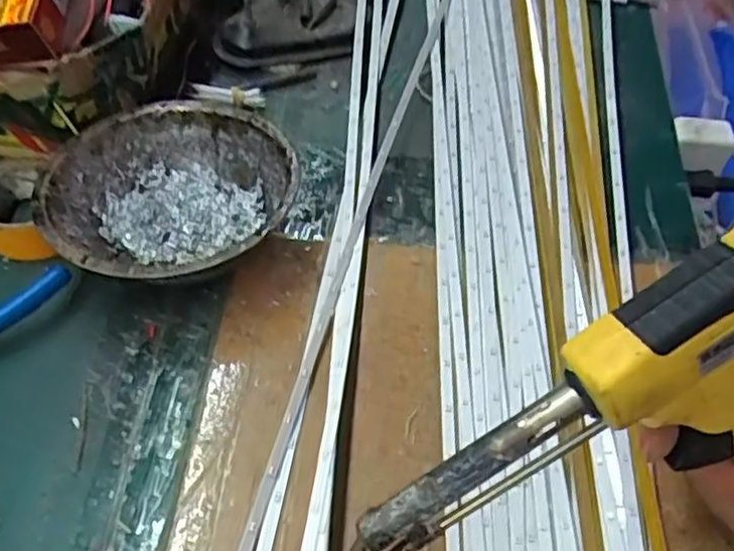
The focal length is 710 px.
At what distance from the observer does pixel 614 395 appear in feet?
0.684

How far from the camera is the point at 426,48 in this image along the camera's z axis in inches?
19.10

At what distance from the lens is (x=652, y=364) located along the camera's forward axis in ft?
0.681

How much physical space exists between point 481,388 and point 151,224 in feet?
0.640

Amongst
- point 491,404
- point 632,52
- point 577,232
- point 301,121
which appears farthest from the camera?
point 632,52

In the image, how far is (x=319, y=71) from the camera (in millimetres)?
490

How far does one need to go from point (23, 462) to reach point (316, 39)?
317 mm

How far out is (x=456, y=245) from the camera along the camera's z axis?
0.386 m

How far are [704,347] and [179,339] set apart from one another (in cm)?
24.9

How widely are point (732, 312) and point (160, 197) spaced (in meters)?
0.300

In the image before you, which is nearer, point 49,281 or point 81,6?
point 49,281

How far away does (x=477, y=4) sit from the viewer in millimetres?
498

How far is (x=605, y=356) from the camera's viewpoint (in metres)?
0.211

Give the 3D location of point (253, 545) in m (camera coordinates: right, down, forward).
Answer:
(-0.046, 0.111, 0.285)

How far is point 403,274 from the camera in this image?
15.02 inches

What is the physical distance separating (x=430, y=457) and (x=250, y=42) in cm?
30.7

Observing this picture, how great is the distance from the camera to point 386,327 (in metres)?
0.362

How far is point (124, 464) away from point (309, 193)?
18.2cm

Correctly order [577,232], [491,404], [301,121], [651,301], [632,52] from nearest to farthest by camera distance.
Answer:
[651,301], [491,404], [577,232], [301,121], [632,52]

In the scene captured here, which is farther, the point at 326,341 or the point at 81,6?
the point at 81,6

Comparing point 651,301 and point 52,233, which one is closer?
point 651,301

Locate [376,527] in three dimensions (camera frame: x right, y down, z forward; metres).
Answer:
(0.003, 0.081, 0.222)

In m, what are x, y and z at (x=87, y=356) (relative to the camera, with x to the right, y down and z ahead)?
(-0.135, 0.040, 0.354)
